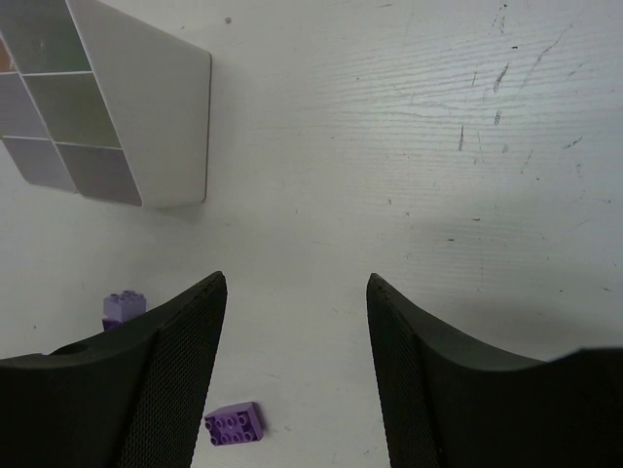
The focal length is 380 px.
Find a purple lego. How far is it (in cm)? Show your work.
Position in the image: (232, 424)
Edge pixels: (229, 407), (237, 443)
Span in pixels = sqrt((237 - 229)**2 + (443 - 407)**2) = 37 px
Actual span ~ 3.4 cm
Distance = focal length * actual span / span in pixels = 380 * 3.4 / 37 = 34.9 cm
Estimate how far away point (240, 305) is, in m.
0.369
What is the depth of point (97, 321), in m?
0.489
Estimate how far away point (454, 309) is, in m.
0.274
